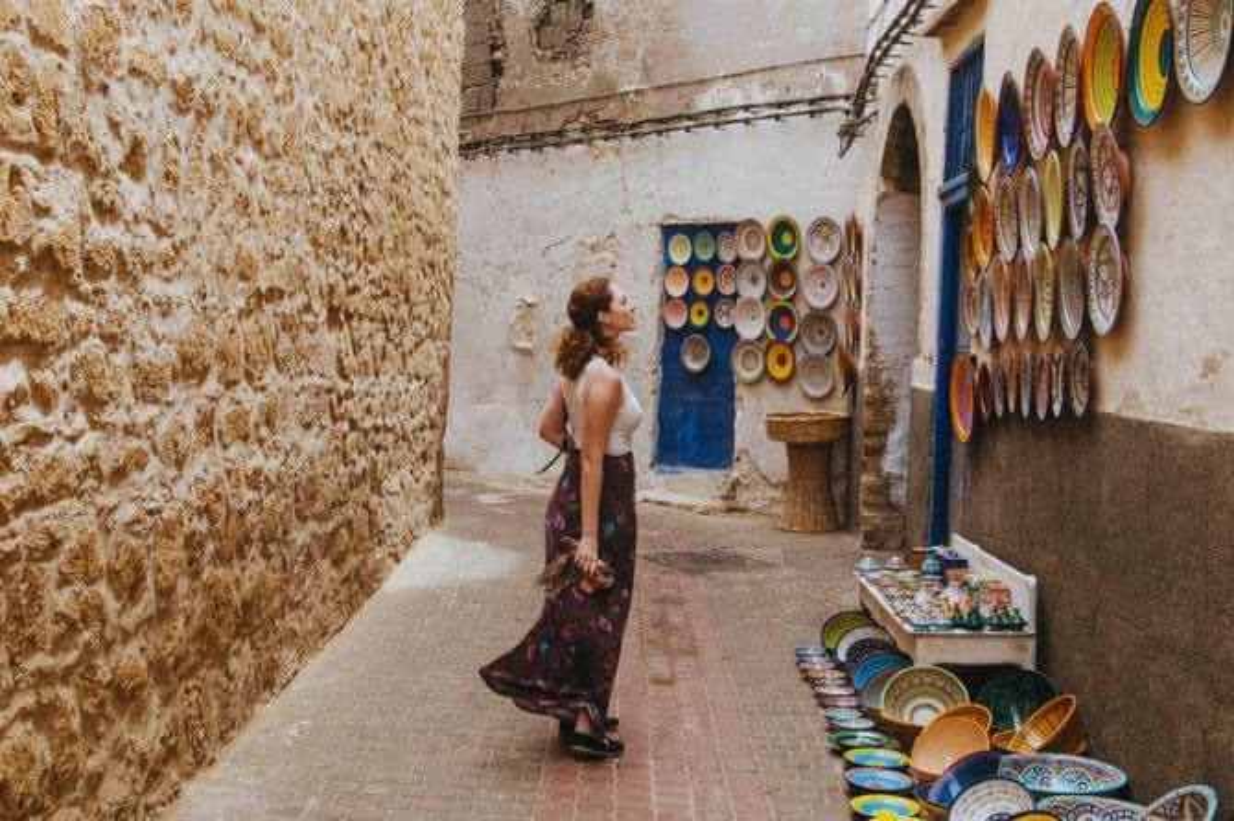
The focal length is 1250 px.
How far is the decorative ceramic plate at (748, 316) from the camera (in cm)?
1099.2
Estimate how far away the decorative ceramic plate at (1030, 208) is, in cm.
487.5
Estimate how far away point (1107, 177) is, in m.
4.06
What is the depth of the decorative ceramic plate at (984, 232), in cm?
561.7
